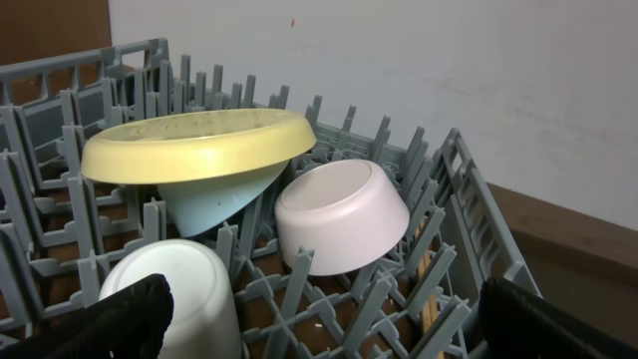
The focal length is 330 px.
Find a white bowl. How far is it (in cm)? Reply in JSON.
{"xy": [342, 213], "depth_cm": 23.7}
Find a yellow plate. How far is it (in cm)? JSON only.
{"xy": [211, 144], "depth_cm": 20.1}
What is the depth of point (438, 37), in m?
0.514
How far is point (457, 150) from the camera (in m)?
0.457
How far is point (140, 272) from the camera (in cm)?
15.4
